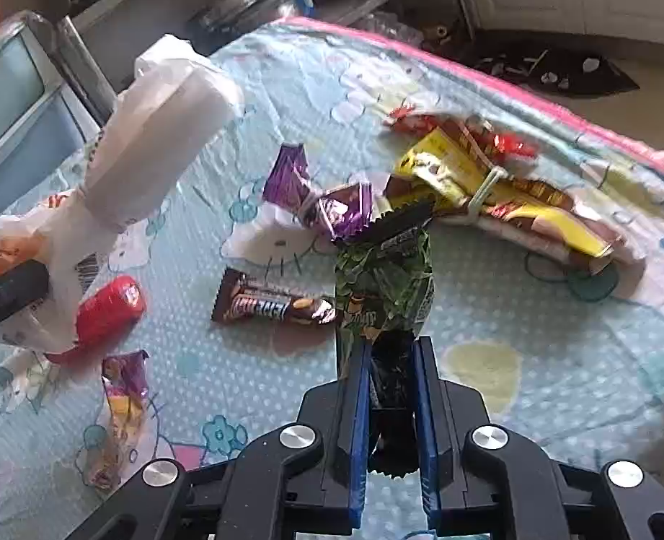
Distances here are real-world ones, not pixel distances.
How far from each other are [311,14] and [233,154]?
0.993 metres

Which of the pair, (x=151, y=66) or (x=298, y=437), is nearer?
(x=298, y=437)

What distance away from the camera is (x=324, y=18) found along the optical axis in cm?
108.3

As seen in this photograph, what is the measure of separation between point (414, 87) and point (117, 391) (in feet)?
0.973

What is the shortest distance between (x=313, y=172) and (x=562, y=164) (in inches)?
6.52

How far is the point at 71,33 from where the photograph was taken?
637mm

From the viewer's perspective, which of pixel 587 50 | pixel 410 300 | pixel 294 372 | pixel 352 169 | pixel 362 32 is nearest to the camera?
pixel 410 300

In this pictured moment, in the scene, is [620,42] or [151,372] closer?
[151,372]

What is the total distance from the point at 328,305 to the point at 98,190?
0.400 feet

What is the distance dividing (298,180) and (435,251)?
0.088 meters

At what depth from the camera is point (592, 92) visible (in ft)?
3.502

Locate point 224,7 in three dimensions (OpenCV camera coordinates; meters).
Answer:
(-0.292, -0.648, 0.954)

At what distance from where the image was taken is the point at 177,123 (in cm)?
15.8

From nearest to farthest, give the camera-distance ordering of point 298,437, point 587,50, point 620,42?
1. point 298,437
2. point 620,42
3. point 587,50

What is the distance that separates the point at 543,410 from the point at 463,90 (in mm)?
236

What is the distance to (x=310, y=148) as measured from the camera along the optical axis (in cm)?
32.3

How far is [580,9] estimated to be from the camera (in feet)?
3.462

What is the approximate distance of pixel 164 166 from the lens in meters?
0.169

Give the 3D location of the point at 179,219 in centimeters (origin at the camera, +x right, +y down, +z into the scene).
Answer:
(-12.6, -3.9, 34.7)

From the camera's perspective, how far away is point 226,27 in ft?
2.984

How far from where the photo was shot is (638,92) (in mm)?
988

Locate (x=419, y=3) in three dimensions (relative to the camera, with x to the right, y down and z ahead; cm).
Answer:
(29.7, -97.7, 139.6)
